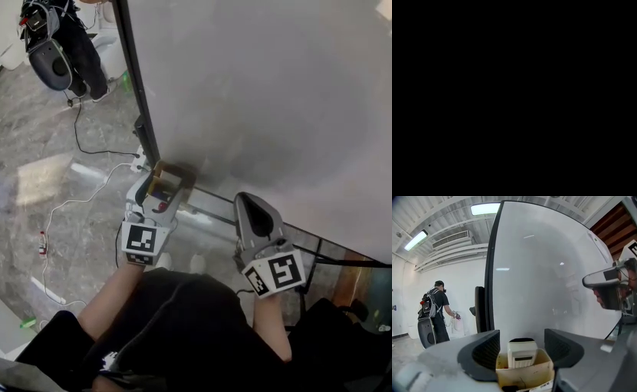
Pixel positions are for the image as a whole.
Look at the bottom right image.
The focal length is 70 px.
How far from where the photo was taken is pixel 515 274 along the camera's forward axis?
181mm

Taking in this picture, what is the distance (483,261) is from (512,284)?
89.63 inches

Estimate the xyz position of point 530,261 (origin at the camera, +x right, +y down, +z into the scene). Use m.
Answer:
(0.047, -0.097, 0.191)

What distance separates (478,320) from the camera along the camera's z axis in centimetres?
14.4

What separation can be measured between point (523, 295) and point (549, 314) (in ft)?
0.29

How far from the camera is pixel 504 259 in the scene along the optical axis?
0.597 ft

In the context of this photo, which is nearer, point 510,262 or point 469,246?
point 510,262

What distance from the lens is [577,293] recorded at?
0.640 feet

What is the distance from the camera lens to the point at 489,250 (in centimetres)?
17.6

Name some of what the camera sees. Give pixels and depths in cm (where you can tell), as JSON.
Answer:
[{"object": "eraser", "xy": [522, 354]}, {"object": "small cardboard box", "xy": [526, 378]}, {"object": "whiteboard", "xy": [547, 281], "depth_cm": 19.0}]

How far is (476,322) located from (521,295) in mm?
124

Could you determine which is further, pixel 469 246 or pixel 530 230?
pixel 469 246

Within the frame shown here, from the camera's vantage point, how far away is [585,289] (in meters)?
0.20

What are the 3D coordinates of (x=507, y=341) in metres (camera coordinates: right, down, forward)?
(-0.019, 0.116, 0.154)

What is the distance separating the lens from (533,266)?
190mm

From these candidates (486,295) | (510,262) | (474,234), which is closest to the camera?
(486,295)

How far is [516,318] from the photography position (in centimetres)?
16.8

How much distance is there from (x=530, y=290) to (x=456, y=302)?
237.2 cm
